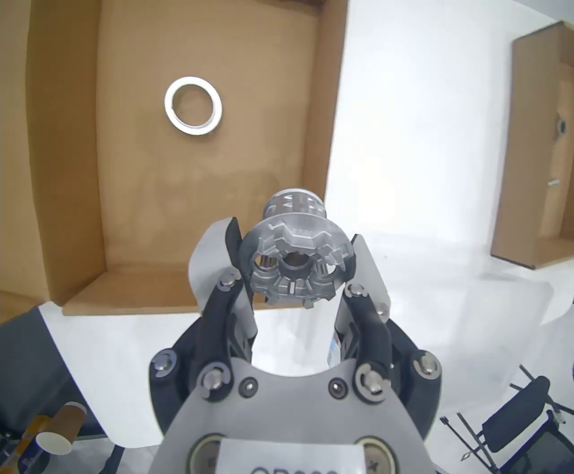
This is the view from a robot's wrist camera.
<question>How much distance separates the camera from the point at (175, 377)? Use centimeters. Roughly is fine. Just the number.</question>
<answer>7</answer>
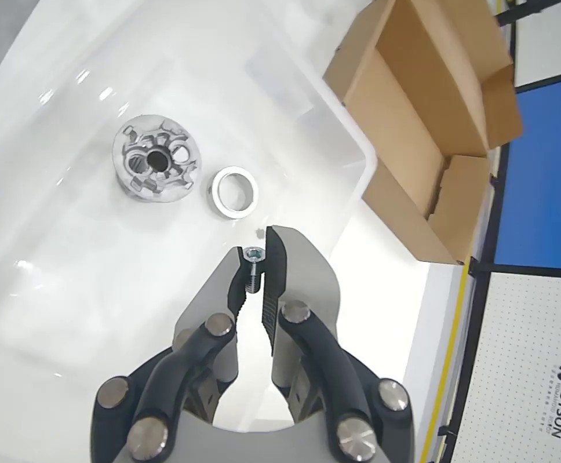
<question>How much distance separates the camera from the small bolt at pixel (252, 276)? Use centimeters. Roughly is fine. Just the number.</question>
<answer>11</answer>
